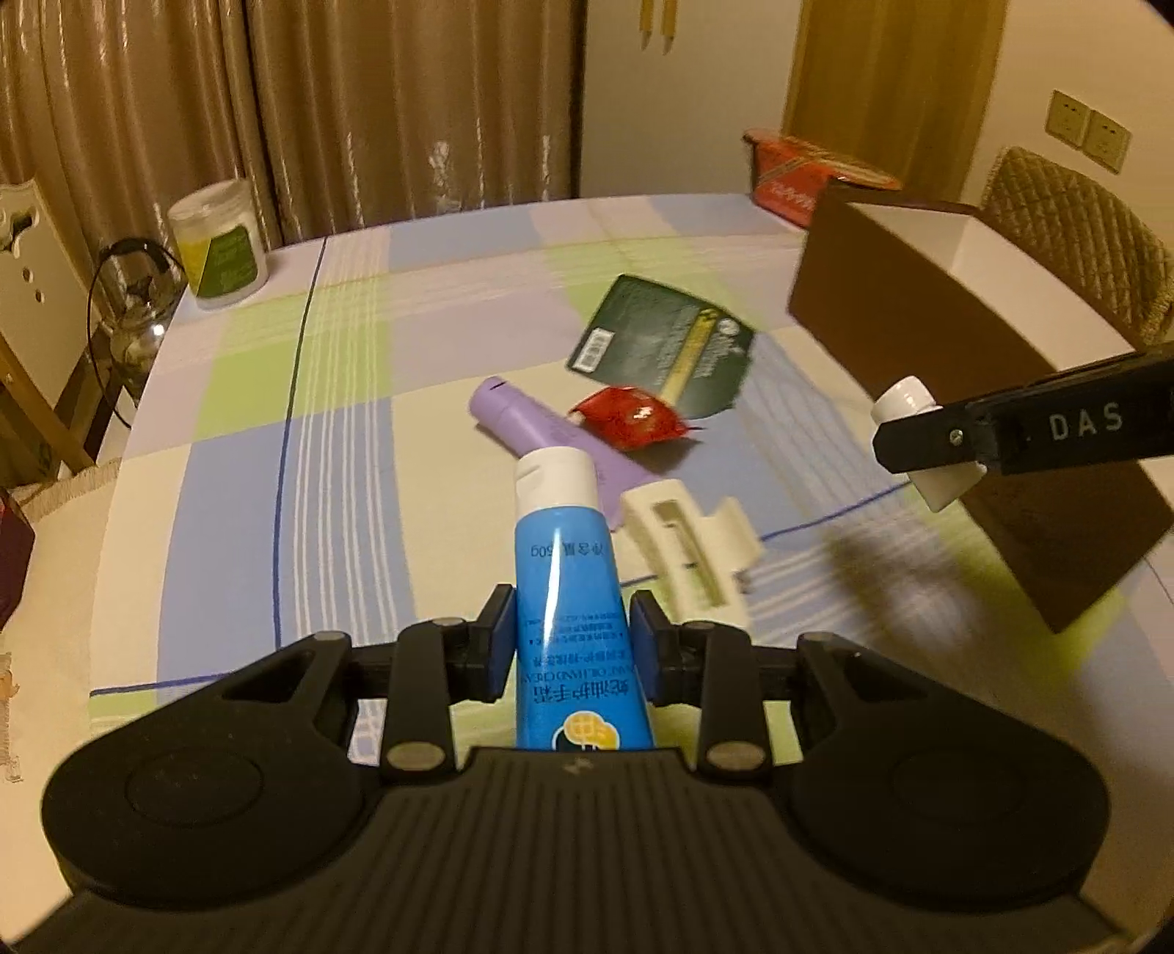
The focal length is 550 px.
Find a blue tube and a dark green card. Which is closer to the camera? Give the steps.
Blue tube: at (580, 700), depth ≈ 12.4 cm
Dark green card: at (658, 339), depth ≈ 36.6 cm
Comparison: 12.4 < 36.6
Closer to the camera: blue tube
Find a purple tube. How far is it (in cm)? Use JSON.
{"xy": [511, 415], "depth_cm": 30.7}
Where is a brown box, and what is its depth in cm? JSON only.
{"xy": [902, 286], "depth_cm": 31.0}
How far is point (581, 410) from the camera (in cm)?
30.9
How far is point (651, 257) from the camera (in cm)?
49.5
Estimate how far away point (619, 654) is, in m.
0.136
